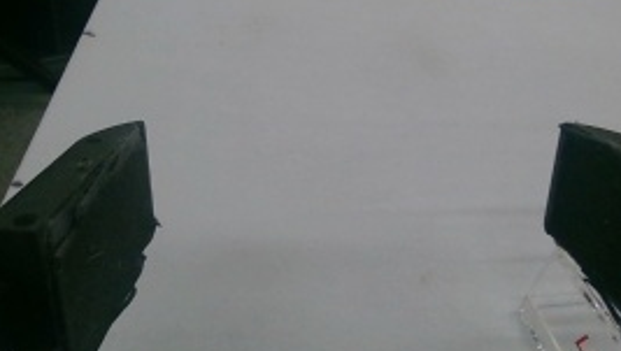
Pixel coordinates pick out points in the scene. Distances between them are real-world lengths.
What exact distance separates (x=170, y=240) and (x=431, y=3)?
0.27m

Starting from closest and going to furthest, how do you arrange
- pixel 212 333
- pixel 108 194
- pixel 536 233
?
pixel 108 194 < pixel 212 333 < pixel 536 233

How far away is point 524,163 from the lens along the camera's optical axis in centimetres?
23.9

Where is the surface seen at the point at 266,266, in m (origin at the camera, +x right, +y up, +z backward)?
(-0.016, -0.032, -0.182)

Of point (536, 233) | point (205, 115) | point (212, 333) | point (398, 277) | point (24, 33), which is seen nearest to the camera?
point (212, 333)

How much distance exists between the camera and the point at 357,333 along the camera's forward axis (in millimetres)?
167

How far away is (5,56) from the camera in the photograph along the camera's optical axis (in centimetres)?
122.4

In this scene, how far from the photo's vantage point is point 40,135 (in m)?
0.22

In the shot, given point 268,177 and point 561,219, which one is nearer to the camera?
point 561,219

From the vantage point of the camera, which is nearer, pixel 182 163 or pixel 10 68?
pixel 182 163

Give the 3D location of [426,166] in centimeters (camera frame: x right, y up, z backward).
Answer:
(5.3, 0.4, -23.1)

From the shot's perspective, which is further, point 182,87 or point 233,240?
point 182,87

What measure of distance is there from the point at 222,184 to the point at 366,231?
61mm

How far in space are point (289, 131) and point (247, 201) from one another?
0.05 meters

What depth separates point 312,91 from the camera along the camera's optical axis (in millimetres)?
265

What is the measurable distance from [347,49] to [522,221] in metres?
0.15

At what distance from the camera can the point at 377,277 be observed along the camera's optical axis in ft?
0.60

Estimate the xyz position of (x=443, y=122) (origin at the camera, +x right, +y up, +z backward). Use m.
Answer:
(0.067, 0.027, -0.257)

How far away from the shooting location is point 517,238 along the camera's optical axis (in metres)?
0.20

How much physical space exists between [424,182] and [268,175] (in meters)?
0.07

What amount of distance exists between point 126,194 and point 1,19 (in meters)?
1.43

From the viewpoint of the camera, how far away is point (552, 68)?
0.31 metres

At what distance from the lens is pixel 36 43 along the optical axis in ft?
4.22
